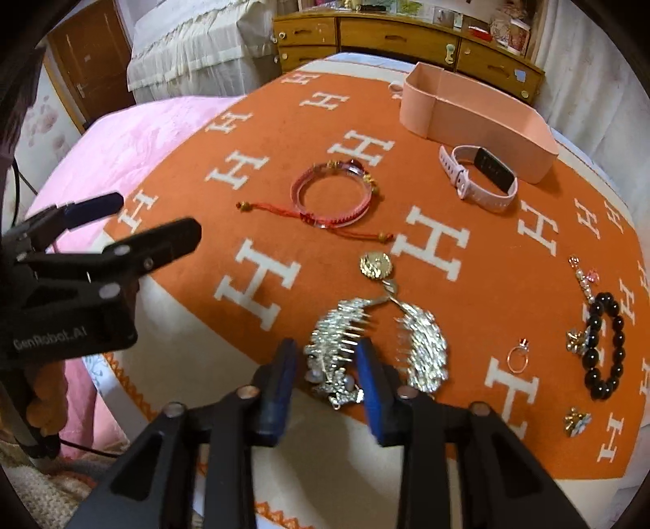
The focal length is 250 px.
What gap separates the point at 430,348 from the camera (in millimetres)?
122

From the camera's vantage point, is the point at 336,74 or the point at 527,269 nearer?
the point at 527,269

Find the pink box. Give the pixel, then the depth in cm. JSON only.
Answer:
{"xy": [479, 118], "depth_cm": 15.3}

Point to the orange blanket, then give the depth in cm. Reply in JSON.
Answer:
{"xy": [467, 261], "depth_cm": 14.5}

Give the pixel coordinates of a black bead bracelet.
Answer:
[605,346]

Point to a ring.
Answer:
(518,358)

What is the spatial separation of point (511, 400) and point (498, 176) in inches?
7.01

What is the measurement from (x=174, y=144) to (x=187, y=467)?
25.89 inches

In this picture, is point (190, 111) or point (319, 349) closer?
point (319, 349)

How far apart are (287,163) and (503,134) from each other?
0.655 ft

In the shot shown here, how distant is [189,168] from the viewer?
0.21m

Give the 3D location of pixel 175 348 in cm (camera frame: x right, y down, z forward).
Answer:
(-9.7, 4.4, 13.4)

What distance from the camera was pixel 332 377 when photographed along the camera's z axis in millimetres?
120

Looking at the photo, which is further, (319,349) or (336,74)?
(336,74)

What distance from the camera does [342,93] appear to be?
253 mm

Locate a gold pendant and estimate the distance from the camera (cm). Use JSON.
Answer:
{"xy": [376, 265], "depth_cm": 14.4}

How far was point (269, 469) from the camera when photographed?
0.337ft

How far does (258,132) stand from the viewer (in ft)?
0.73

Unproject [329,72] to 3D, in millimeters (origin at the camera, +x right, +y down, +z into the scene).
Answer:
(5, -331, 295)

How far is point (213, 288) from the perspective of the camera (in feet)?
0.49

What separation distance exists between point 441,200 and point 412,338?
10.8 cm

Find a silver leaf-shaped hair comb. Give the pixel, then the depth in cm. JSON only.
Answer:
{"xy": [425, 346], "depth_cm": 12.3}

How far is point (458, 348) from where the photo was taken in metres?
0.12
